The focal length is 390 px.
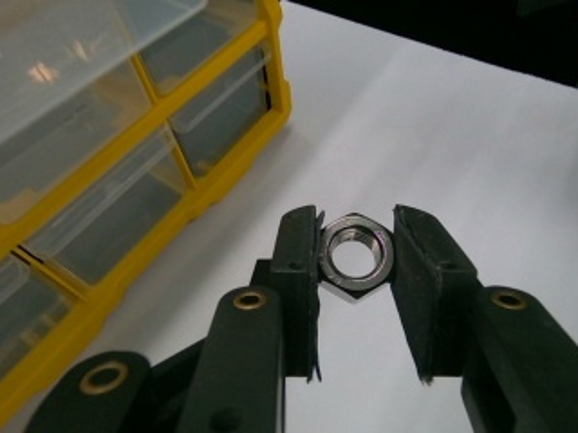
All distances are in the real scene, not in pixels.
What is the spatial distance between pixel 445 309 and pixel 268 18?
30.5 centimetres

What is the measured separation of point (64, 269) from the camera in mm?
268

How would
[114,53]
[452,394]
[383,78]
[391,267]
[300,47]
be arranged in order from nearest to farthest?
[391,267] < [114,53] < [452,394] < [383,78] < [300,47]

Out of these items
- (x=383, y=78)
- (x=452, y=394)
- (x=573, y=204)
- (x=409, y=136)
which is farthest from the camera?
(x=383, y=78)

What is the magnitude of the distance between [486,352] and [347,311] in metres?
0.244

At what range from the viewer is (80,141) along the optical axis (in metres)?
0.234

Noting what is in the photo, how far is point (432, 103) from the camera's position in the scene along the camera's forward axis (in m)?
0.418

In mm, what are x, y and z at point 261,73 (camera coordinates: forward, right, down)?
(356, -25, -130)

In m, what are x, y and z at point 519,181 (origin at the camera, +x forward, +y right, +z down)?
(0.352, 0.216, -0.033)

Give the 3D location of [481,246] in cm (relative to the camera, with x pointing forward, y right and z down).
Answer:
(31.9, 16.2, 2.5)

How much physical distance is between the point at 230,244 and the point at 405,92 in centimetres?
26.0

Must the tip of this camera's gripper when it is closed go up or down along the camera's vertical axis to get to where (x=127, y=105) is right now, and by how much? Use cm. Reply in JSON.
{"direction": "up", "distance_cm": 7.6}

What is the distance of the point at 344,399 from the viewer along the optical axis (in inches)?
10.41

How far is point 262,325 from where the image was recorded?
64 millimetres

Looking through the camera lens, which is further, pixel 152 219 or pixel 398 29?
pixel 398 29

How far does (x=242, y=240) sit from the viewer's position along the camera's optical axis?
0.341 metres

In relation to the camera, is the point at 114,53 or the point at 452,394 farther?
the point at 452,394

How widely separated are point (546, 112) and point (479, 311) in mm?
431

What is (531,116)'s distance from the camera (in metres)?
0.395

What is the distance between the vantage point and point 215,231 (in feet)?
1.144

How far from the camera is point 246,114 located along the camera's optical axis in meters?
0.366

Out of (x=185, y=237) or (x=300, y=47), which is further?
(x=300, y=47)

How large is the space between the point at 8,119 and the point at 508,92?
448 mm

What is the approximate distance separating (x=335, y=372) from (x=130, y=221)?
18.8cm

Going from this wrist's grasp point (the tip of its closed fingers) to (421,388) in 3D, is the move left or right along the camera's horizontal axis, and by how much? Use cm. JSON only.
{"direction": "right", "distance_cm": 7.4}

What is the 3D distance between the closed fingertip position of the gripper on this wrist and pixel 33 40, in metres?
0.180

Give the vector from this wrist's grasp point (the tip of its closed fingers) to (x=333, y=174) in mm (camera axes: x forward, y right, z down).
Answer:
(264, 25, -47)
